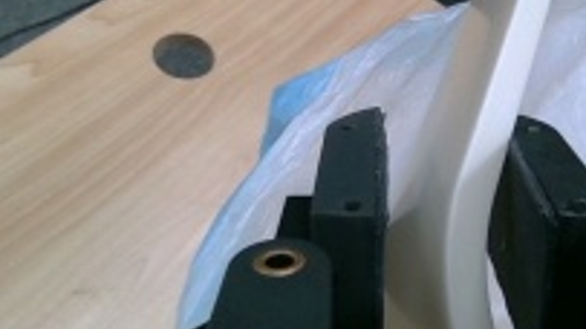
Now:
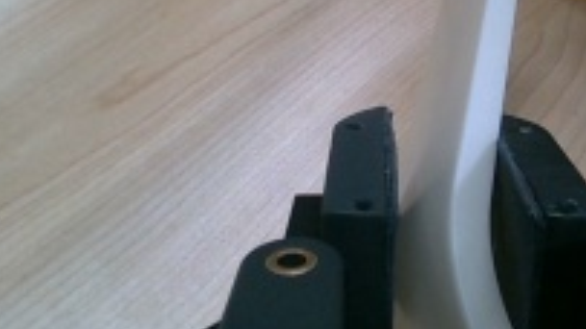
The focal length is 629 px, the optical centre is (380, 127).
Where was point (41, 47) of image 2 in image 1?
out of view
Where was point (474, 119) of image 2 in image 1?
moved
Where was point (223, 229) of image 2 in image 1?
out of view
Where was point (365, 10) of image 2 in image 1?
out of view
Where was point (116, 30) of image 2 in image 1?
out of view
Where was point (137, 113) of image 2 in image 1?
out of view
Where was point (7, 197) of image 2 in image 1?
out of view
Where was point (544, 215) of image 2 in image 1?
on the gripper
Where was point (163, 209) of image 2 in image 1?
out of view
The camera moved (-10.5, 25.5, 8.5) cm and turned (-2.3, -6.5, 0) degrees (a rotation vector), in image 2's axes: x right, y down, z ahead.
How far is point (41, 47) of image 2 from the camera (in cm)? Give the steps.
In image 1: out of view, so can't triangulate
Depth by eye ≈ 20.6 cm
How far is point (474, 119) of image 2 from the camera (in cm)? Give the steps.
In image 1: it moved, so can't triangulate
Depth by eye ≈ 9.6 cm
